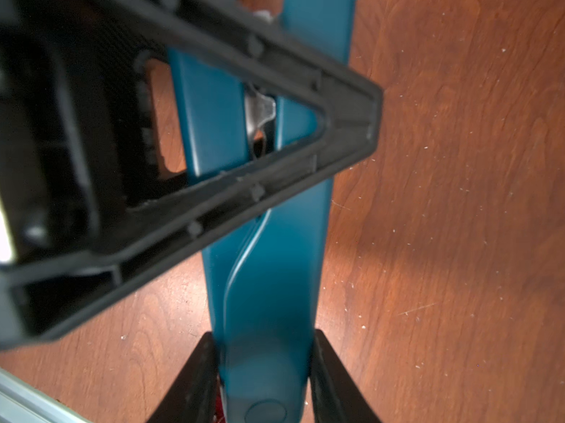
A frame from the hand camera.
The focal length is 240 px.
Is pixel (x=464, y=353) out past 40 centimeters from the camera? no
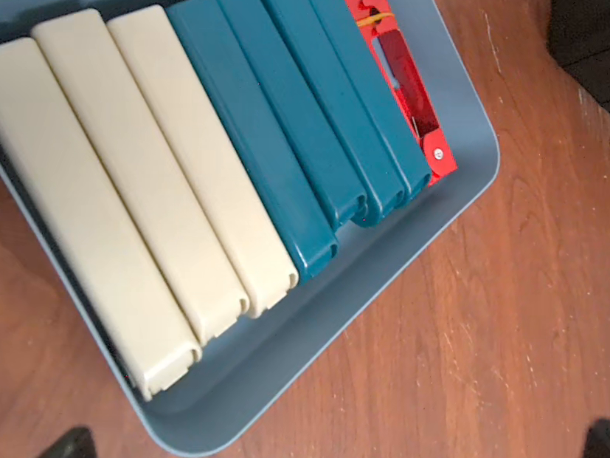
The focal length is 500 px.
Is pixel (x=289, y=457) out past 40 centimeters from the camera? no
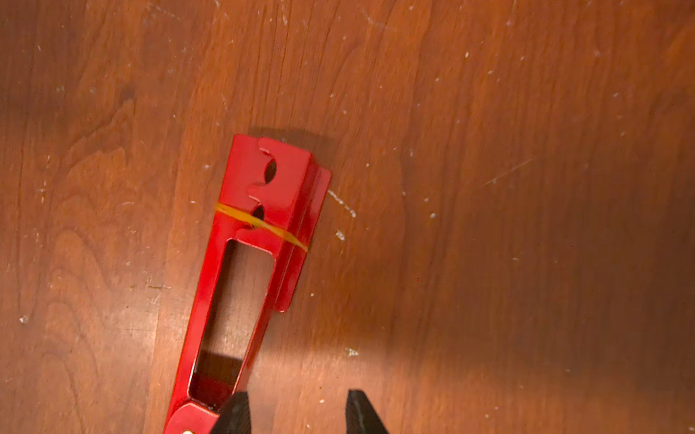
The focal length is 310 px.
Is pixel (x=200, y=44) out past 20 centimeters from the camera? no
